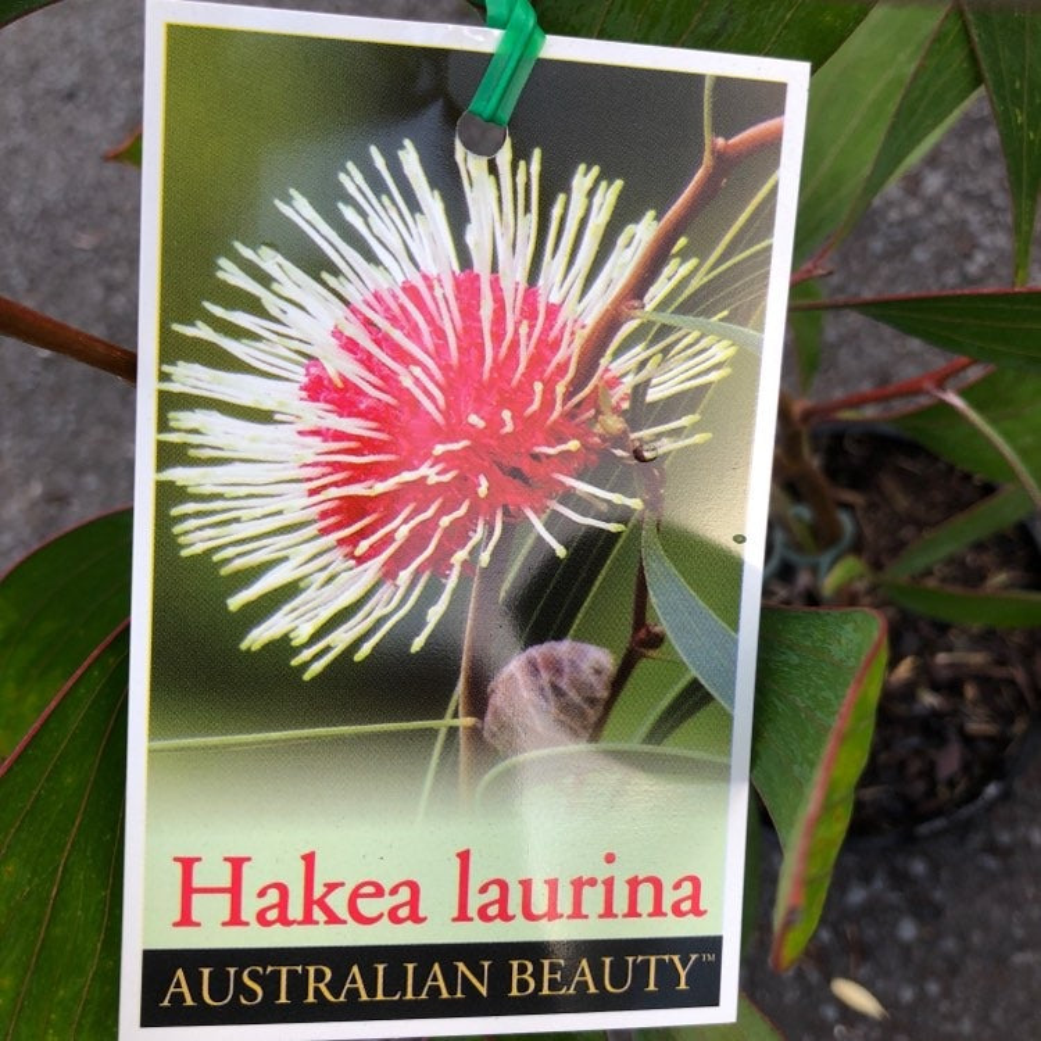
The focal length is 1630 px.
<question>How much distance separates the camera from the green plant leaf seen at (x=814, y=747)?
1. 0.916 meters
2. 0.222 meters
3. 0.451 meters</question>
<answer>2. 0.222 meters</answer>
